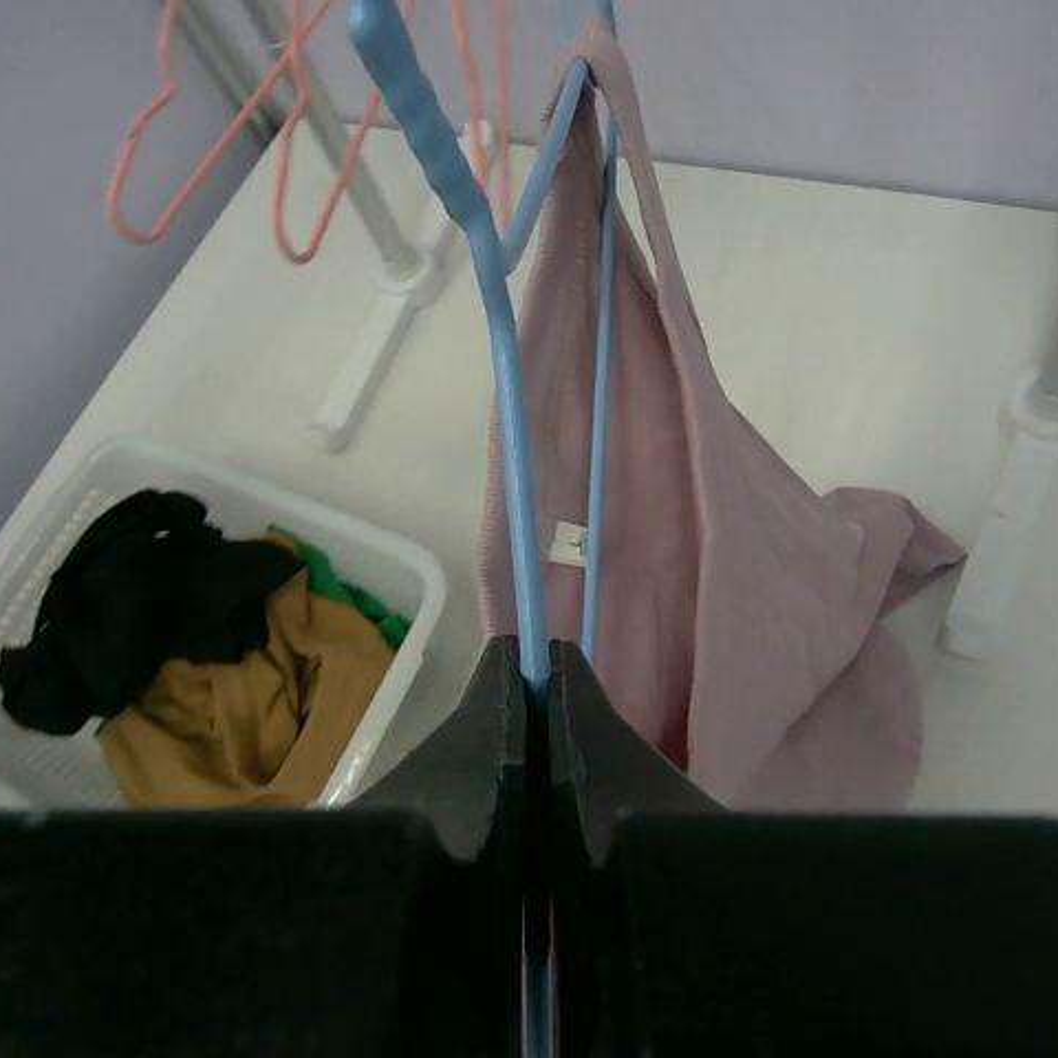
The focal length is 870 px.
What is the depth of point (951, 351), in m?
0.62
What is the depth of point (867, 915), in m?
0.03
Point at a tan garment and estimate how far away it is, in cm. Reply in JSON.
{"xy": [214, 737], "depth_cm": 54.4}
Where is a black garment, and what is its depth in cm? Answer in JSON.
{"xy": [150, 589], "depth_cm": 53.6}
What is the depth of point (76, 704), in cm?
58.7
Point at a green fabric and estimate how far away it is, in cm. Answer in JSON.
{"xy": [327, 583], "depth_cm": 60.1}
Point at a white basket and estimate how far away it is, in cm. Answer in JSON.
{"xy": [23, 770], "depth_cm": 60.9}
